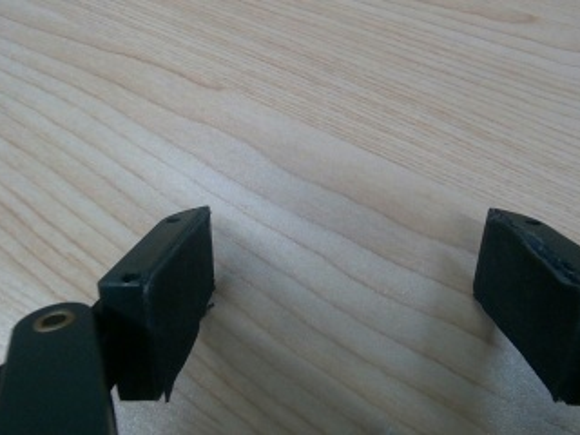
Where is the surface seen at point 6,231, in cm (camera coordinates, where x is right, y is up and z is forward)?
(-8.3, -0.4, 11.8)

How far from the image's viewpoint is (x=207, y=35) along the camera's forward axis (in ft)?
0.51

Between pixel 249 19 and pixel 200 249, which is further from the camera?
pixel 249 19

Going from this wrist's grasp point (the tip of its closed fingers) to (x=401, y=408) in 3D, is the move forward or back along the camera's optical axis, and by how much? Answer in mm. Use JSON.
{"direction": "back", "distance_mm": 20}

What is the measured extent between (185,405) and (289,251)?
46mm

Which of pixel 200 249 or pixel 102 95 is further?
pixel 102 95

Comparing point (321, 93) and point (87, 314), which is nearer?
point (87, 314)

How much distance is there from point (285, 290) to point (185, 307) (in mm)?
37

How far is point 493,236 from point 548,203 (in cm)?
4.7

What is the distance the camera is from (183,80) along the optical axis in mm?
145

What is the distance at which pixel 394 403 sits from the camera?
9.3cm

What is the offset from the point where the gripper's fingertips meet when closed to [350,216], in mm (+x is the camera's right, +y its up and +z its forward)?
(5, 7, 4)

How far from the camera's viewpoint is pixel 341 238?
11.3 centimetres

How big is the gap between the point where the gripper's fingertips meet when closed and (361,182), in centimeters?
2.2

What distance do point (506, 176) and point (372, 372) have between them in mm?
74

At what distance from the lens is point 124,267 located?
0.07m

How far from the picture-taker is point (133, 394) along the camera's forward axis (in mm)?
66

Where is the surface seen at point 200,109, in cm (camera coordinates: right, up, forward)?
(-3.1, 3.7, 13.8)

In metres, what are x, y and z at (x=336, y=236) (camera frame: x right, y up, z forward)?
(0.013, -0.005, 0.113)

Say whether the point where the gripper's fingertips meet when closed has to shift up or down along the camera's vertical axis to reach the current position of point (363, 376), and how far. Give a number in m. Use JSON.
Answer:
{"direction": "down", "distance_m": 0.032}

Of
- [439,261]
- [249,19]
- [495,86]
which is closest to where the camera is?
[439,261]

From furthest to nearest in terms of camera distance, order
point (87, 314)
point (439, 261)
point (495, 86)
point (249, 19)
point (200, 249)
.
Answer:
point (249, 19) → point (495, 86) → point (439, 261) → point (200, 249) → point (87, 314)

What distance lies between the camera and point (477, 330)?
0.326 ft

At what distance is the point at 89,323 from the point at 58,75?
125 millimetres

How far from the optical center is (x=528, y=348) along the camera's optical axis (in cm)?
7.3

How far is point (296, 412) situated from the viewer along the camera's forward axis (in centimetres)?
9.3
